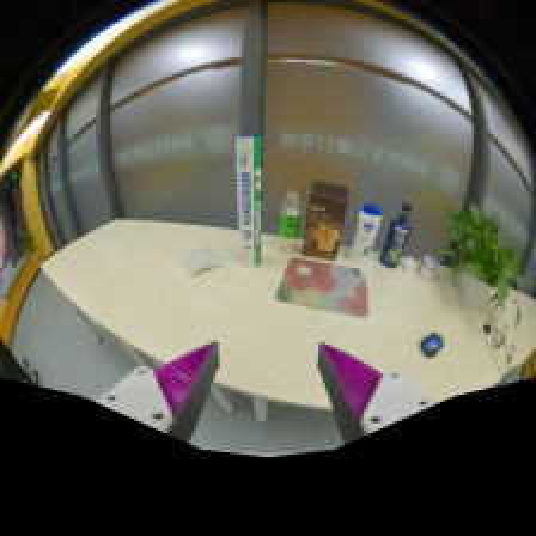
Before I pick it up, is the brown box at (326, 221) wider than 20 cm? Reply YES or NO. NO
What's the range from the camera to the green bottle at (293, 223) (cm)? ~65 cm
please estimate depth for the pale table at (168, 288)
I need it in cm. ~57 cm
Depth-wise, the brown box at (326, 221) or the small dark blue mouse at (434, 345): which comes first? the small dark blue mouse
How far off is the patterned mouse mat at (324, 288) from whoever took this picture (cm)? ~58 cm
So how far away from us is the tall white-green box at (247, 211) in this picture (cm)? ~54 cm
